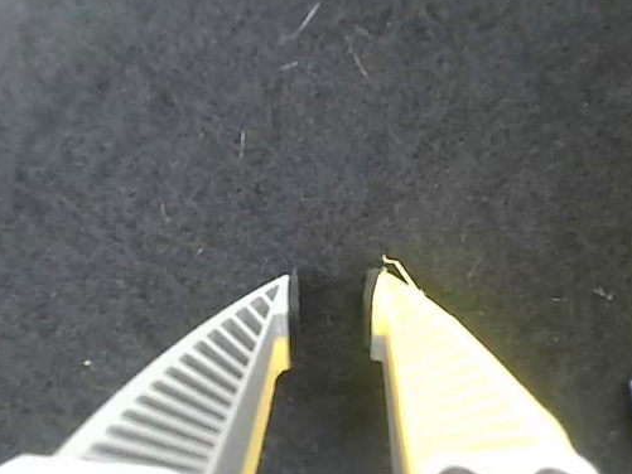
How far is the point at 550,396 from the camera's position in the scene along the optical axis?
0.122 meters

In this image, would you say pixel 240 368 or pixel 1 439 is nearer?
pixel 240 368

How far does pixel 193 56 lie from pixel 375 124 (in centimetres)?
3.7

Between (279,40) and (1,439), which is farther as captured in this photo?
(1,439)

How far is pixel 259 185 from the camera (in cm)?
11.6

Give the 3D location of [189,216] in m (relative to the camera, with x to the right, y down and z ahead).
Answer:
(-0.026, -0.004, 0.118)

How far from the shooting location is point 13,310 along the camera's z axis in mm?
126

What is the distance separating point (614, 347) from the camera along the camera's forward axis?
0.388ft

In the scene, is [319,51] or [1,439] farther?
[1,439]

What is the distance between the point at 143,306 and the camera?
0.408 ft

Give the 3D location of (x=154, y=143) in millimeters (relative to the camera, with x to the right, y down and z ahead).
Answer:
(-32, -19, 114)

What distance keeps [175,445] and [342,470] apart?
58mm

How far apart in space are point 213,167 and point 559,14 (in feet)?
0.232

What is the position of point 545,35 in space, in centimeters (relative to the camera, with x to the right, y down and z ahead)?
(4.2, -3.7, 10.3)

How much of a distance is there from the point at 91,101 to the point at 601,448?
5.02 inches

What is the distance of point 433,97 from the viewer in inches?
4.24

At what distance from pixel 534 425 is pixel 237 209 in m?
0.067

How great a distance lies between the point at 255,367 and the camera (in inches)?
3.89

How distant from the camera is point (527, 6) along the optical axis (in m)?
0.101

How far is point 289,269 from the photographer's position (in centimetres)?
11.9
